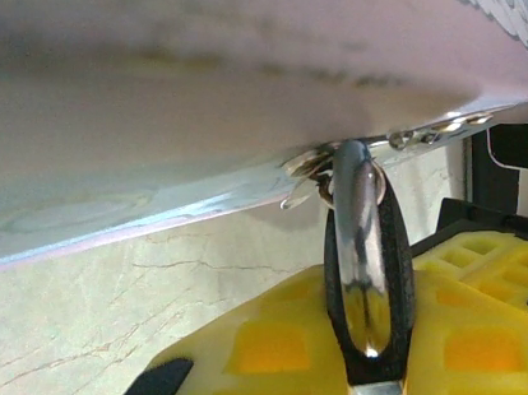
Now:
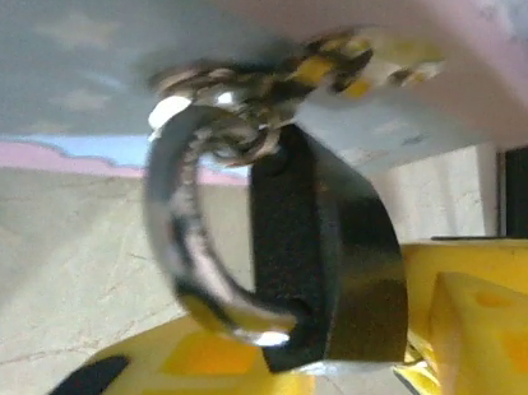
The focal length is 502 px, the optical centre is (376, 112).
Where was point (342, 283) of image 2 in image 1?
on the gripper
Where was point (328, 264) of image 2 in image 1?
on the gripper
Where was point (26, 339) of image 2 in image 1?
[46, 349]
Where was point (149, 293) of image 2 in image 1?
[150, 297]
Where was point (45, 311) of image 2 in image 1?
[61, 323]
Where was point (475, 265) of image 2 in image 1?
moved
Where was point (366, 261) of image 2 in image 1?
on the gripper
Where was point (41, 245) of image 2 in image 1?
[53, 265]
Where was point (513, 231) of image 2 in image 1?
[479, 204]
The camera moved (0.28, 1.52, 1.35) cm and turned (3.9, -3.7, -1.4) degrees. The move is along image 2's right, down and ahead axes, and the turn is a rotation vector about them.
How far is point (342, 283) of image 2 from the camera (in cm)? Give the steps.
Same point in image 1: it moves with the camera, so can't triangulate
Estimated depth ≈ 6.3 cm
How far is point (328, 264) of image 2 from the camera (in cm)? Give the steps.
Same point in image 1: it moves with the camera, so can't triangulate
Estimated depth ≈ 6.4 cm
